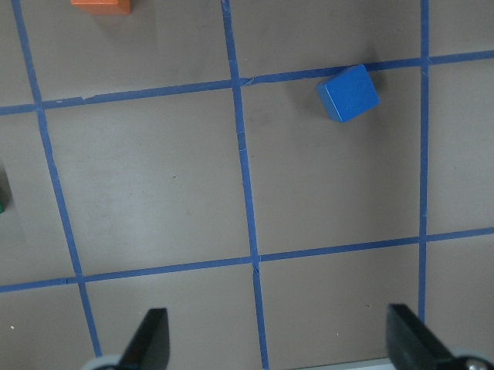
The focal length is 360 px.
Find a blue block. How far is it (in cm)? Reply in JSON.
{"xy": [349, 94], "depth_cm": 40.2}
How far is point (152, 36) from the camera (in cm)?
42.8
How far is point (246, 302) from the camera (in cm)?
52.1
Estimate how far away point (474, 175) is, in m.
0.485
